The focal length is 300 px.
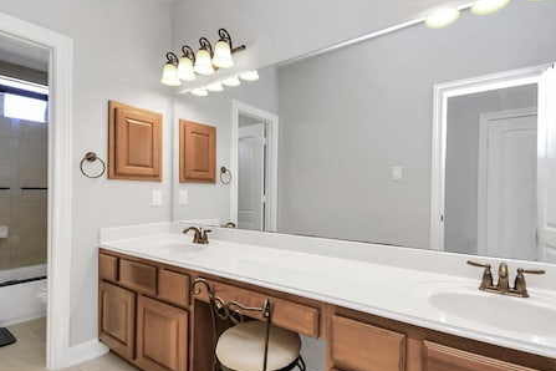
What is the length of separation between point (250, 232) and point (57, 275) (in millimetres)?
1245

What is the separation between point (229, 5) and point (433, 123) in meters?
1.62

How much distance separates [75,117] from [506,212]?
250 cm

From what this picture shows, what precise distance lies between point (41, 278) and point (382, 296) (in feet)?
11.1

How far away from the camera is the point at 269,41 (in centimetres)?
194

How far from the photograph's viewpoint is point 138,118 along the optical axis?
2357 millimetres

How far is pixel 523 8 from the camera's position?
1182mm

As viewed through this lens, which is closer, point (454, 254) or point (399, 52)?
point (454, 254)

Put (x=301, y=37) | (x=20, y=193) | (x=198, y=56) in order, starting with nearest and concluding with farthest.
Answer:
1. (x=301, y=37)
2. (x=198, y=56)
3. (x=20, y=193)

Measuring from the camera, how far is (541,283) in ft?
3.43

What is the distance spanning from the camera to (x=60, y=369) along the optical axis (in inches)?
79.0

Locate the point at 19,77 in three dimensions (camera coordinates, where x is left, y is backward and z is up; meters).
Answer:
(2.59, -3.29, 1.08)

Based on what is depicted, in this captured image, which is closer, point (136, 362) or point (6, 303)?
point (136, 362)

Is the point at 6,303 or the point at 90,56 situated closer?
the point at 90,56

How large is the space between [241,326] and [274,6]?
185 centimetres

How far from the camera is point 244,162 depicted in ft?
6.84

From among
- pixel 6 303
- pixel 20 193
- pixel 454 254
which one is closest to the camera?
pixel 454 254

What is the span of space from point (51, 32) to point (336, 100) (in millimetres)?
1812

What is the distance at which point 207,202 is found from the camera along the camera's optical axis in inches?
93.1

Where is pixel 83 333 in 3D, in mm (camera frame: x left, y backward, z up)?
(1311, -2130, -1012)

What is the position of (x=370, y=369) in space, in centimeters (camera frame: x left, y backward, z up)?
(-30, -93, -59)

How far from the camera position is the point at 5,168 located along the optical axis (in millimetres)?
3254

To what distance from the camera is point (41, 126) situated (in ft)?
11.3
